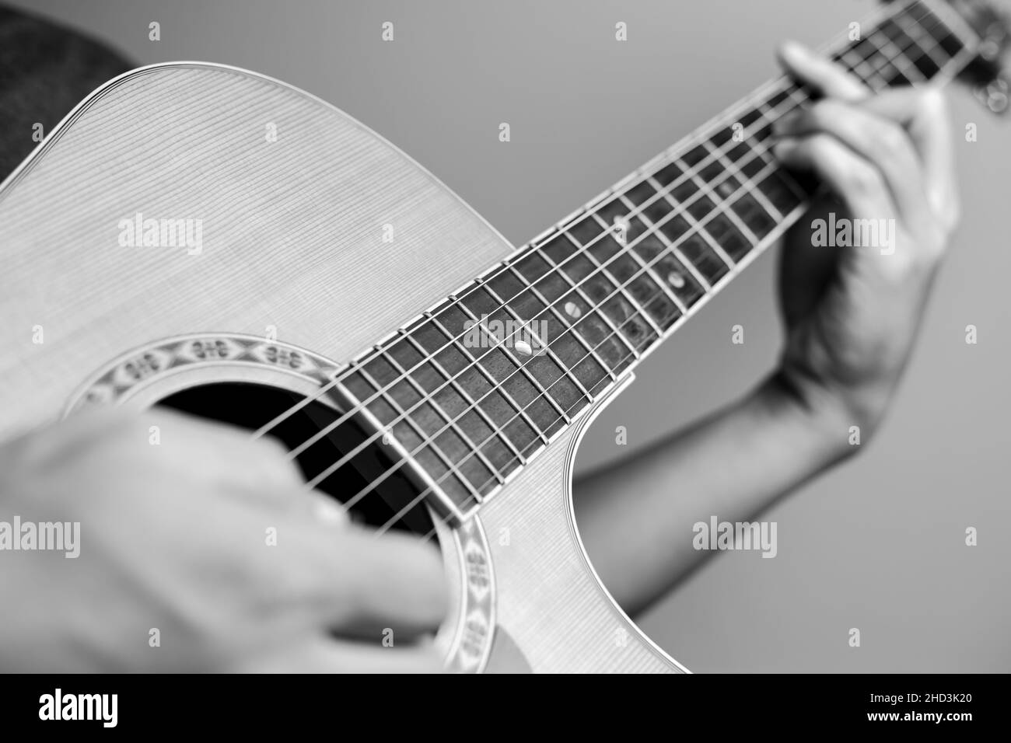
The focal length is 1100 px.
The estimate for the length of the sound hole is 95 millimetres.
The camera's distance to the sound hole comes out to 372 millimetres.
